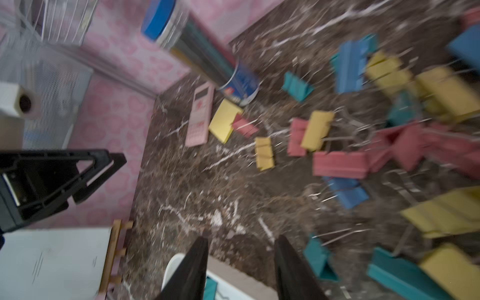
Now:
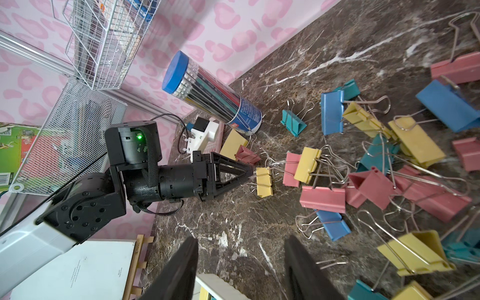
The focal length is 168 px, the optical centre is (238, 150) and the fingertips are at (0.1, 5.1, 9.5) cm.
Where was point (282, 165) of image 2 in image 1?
[284, 134]
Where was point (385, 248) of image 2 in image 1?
[414, 210]
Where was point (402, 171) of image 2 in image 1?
[434, 127]
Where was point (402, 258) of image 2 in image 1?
[434, 220]
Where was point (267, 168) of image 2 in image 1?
[268, 138]
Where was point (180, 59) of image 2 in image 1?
out of view
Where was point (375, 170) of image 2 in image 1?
[413, 122]
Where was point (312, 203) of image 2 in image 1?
[326, 169]
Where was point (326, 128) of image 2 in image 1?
[345, 84]
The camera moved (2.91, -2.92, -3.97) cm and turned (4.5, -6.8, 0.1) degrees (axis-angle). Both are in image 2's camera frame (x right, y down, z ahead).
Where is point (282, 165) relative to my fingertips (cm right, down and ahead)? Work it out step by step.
In image 1: (284, 134)
Lens distortion: small
Without the rotation = (284, 134) rotated by (-4.5, 6.8, -0.1) degrees = (306, 147)
Parallax in x = 306 − 282 = 24 px
Pixels from centre = 306 − 238 = 68 px
Depth = (focal length × move right − pixels from centre × move ahead) / parallax = (168 × 2.91 − 68 × (-3.97)) / 24 = (488.88 − (-269.96)) / 24 = 758.84 / 24 = 31.6 cm
Right of the camera = (x − centre x) × depth / focal length = (282 − 238) × 31.6 / 168 = 8.3 cm
Down from the camera = (y − centre y) × depth / focal length = (165 − 150) × 31.6 / 168 = 2.8 cm
Offset = (right, down, depth) − fingertips = (8.3, 2.8, 31.6) − (0.1, 5.1, 9.5) = (8.2, -2.3, 22.1) cm
If I closed now, would that point be between the fingertips? no
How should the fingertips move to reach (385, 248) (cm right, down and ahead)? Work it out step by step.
In image 1: (414, 210)
Lens distortion: small
Without the rotation = (414, 210) rotated by (-4.5, 6.8, -0.1) degrees = (470, 236)
Parallax in x = 470 − 385 = 85 px
Pixels from centre = 470 − 238 = 232 px
Depth = (focal length × move right − pixels from centre × move ahead) / parallax = (168 × 2.91 − 232 × (-3.97)) / 85 = (488.88 − (-921.04)) / 85 = 1409.92 / 85 = 16.6 cm
Right of the camera ≈ 14.6 cm
Down from the camera ≈ 9.0 cm
Offset = (right, down, depth) − fingertips = (14.6, 9.0, 16.6) − (0.1, 5.1, 9.5) = (14.5, 3.9, 7.1) cm
If I closed now, would that point be between the fingertips? no
